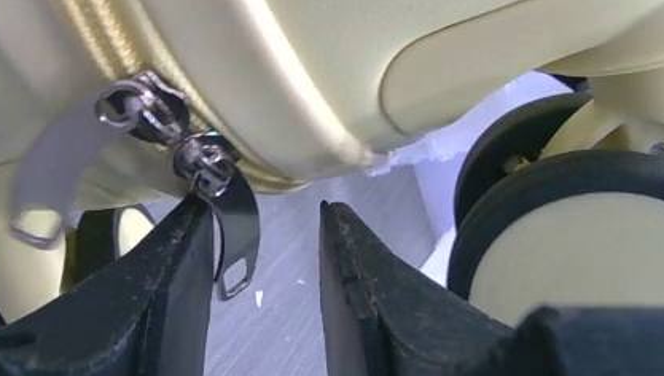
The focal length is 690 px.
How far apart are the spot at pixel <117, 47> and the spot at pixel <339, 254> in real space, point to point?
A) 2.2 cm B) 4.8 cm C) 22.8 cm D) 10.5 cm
B
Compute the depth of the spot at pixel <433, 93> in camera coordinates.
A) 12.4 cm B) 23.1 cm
A
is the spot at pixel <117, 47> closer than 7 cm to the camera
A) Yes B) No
B
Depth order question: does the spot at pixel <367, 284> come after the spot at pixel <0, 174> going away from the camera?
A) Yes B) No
B
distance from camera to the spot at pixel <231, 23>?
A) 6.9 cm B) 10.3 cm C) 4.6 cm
B
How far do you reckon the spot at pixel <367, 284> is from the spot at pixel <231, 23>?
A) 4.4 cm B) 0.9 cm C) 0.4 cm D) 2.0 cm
A
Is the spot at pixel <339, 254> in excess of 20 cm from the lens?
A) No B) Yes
A
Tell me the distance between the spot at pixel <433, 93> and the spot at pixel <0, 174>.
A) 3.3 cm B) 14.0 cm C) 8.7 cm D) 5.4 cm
C
